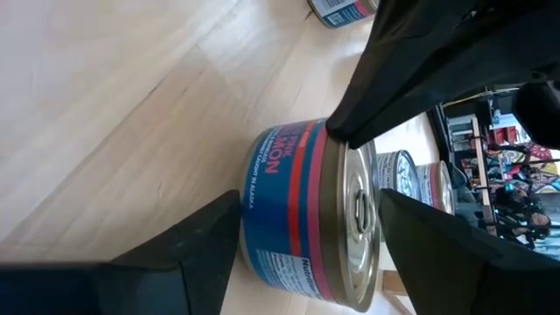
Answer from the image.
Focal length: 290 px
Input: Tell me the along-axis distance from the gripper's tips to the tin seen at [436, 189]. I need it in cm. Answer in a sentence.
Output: The forward distance from the fingertips along the tool axis to the tin seen at [436, 189] is 21.8 centimetres.
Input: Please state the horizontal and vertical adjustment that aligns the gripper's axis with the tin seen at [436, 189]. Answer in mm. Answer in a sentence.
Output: The in-plane displacement from the gripper axis to the tin seen at [436, 189] amounts to 185 millimetres to the right and 104 millimetres down.
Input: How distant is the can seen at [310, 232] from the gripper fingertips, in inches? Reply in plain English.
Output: Straight-line range from the fingertips to the can seen at [310, 232]: 0.4 inches.
